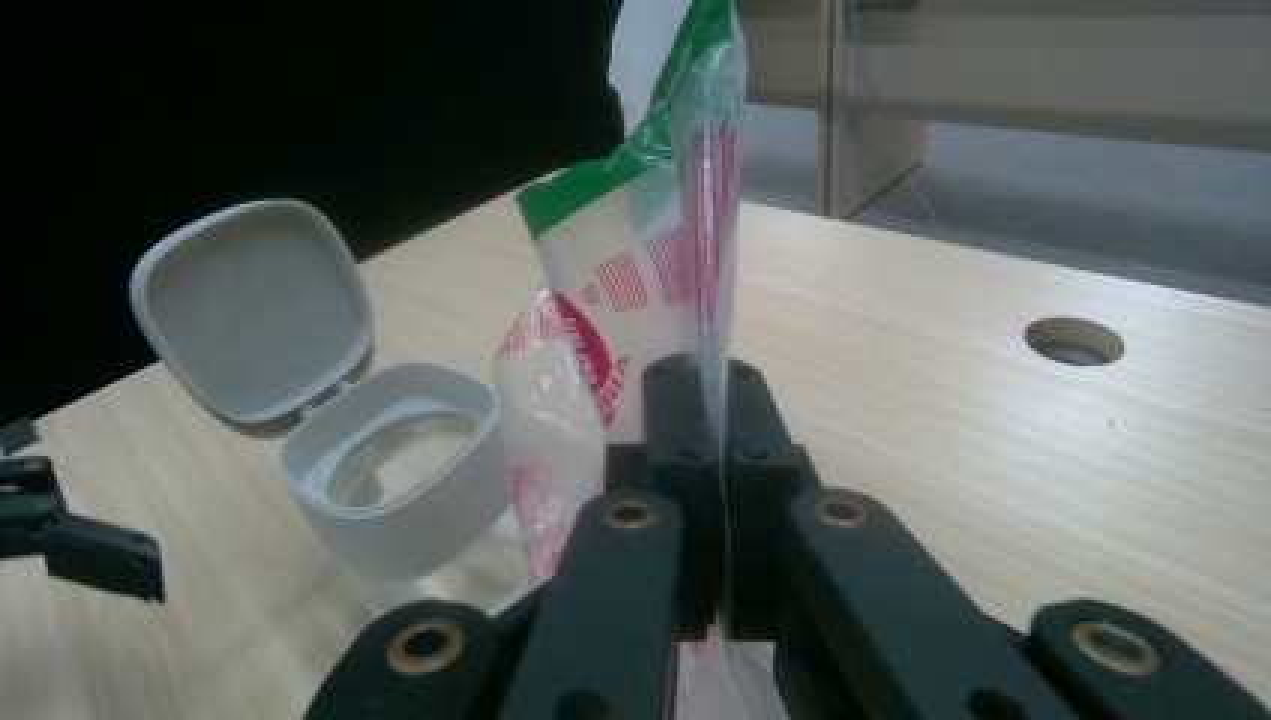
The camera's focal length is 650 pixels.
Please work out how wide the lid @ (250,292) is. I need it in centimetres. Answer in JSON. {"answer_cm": 7.4}
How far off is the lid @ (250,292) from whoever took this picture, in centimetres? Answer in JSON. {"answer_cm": 23.4}
